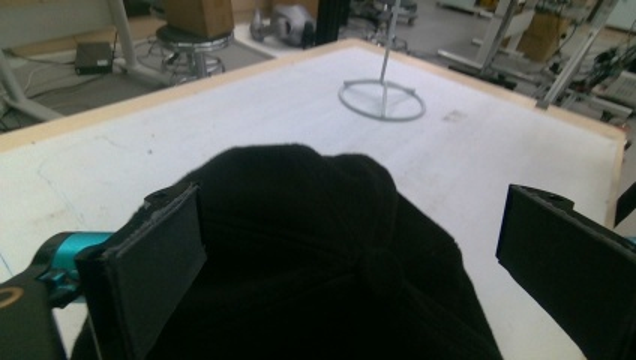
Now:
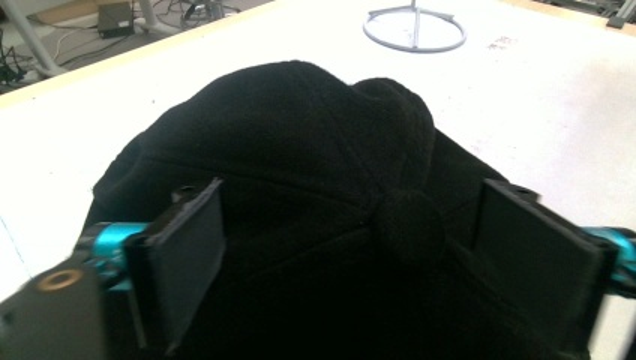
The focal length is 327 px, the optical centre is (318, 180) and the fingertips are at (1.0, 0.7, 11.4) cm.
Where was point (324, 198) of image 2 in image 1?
[323, 253]
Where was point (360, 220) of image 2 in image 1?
[348, 268]
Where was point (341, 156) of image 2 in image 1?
[334, 223]
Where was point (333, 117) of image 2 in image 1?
[327, 192]
